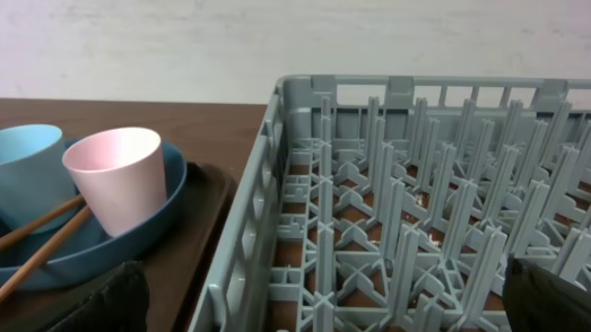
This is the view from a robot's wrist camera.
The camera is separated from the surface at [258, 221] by 26.9 centimeters.
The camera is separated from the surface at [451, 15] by 50.9 centimeters.
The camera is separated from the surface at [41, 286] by 28.4 centimeters.
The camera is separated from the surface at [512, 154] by 31.6 centimeters.
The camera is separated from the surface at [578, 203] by 36.9 centimeters.
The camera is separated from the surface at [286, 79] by 42.7 centimeters.
